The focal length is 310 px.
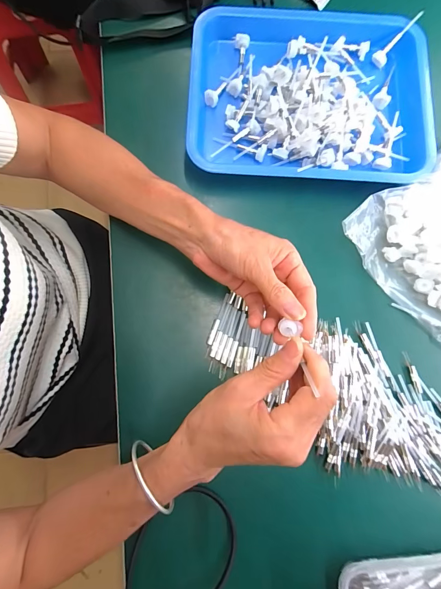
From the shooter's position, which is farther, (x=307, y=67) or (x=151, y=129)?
(x=151, y=129)

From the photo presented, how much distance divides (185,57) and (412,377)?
0.473 metres

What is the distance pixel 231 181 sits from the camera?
36.5 cm

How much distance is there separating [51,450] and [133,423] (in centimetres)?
22.8

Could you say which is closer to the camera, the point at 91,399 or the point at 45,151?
the point at 45,151

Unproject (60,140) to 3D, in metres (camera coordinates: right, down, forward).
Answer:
(-0.163, -0.155, 0.303)

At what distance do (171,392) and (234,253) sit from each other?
0.163 meters

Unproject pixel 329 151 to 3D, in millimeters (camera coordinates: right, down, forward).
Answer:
(125, -167, 380)

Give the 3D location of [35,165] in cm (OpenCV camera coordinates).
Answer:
(-19.3, -13.4, 30.9)

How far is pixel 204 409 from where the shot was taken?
230 mm

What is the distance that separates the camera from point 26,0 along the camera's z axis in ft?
2.501

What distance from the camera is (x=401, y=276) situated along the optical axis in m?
0.383

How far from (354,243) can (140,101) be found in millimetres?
346

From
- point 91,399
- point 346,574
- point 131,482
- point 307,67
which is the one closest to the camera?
point 131,482

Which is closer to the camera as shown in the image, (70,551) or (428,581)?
(70,551)

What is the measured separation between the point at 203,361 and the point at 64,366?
0.202 metres

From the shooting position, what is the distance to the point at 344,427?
33.2cm

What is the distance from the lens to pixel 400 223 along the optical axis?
1.216ft

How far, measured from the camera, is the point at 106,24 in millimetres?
405

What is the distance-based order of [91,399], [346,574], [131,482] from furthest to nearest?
[91,399] > [346,574] > [131,482]

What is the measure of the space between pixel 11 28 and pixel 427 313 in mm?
1077

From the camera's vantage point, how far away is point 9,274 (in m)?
0.267

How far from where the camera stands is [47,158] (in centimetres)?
31.1
